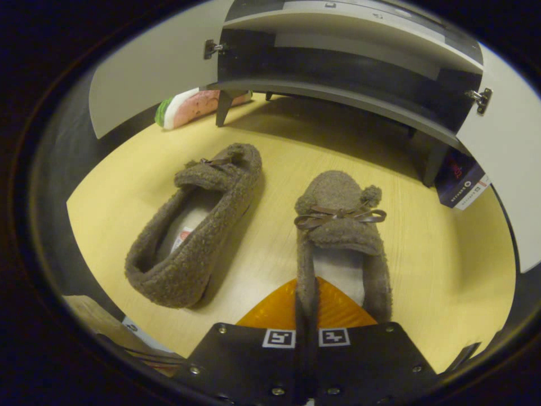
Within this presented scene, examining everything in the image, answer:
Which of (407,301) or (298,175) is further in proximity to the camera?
(298,175)

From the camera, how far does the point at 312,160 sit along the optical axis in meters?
0.309

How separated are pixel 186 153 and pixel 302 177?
0.836 feet

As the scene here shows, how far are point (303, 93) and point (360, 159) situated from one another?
17.8 cm

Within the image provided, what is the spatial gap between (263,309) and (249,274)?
8.8 cm

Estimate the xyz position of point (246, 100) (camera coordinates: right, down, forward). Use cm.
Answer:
(-10.1, -39.8, 53.3)

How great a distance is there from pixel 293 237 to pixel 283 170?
13.6 centimetres

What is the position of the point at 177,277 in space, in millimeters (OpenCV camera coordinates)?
(-80, 67, 125)

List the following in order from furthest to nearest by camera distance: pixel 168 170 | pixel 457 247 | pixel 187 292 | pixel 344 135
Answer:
pixel 344 135 → pixel 168 170 → pixel 457 247 → pixel 187 292

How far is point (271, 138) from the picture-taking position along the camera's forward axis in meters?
0.367

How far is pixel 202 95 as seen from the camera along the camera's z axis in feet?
1.312

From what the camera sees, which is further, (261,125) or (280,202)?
(261,125)

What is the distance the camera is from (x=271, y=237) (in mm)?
213

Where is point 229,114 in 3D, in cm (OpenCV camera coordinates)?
(-13.4, -29.4, 47.6)

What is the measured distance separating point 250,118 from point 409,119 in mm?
387

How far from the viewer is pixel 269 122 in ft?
1.389

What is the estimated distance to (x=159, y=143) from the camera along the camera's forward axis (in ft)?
1.308

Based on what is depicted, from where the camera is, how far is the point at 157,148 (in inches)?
15.08

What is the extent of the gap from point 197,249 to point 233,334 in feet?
0.303

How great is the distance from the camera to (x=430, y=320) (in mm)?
106

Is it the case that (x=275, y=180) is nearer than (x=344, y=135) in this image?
Yes

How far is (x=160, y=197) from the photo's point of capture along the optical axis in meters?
0.271

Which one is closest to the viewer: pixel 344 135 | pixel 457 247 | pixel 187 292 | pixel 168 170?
pixel 187 292
